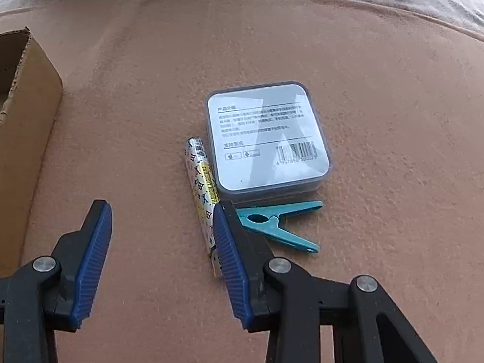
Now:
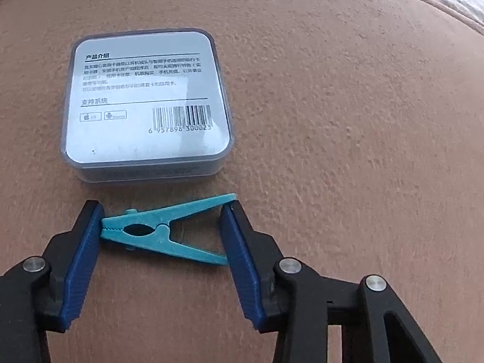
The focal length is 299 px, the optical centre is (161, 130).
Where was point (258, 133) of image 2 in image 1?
[340, 159]
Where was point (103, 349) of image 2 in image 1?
[224, 316]
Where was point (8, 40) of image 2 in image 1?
[140, 75]
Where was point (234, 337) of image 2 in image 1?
hidden
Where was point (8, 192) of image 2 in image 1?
[155, 199]
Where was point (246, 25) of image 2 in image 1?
[331, 72]
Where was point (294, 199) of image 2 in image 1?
[364, 209]
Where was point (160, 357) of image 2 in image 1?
hidden
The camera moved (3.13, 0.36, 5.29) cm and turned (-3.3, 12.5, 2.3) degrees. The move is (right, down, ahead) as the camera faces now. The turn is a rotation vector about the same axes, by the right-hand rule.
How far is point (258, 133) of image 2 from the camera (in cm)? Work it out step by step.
In image 1: (340, 159)
Lens distortion: too large to triangulate
Estimated depth ≈ 14.2 cm
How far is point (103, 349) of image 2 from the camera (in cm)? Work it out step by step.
In image 1: (224, 316)
Lens distortion: too large to triangulate
Estimated depth ≈ 9.8 cm
